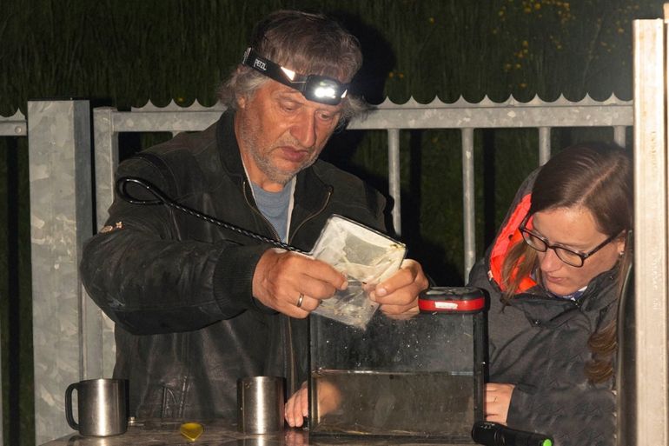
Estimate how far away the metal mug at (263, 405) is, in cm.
306.7
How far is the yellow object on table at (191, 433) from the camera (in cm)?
302.0
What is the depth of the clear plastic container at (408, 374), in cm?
292.0
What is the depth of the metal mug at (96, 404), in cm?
308.8
